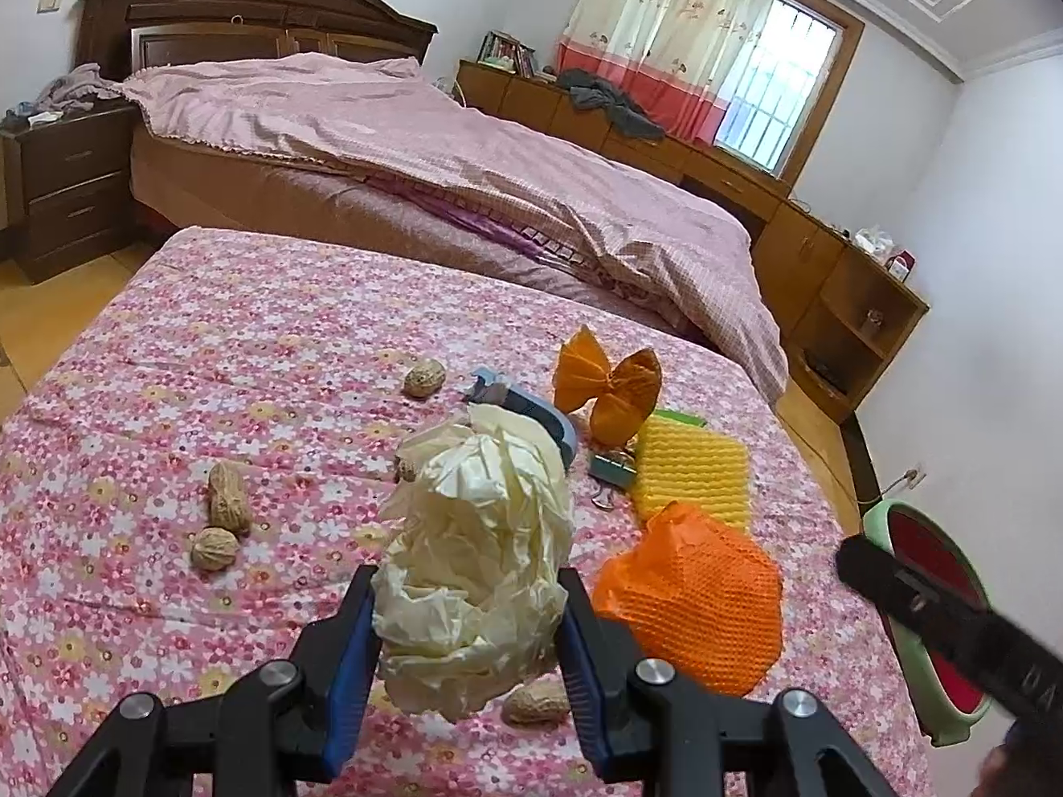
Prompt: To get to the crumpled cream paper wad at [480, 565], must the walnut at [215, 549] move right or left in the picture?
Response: right

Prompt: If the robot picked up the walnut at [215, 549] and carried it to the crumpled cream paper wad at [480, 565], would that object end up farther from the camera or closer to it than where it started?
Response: closer

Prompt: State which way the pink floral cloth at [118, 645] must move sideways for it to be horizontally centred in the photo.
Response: right

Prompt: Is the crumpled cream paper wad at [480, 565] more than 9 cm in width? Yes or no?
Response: No

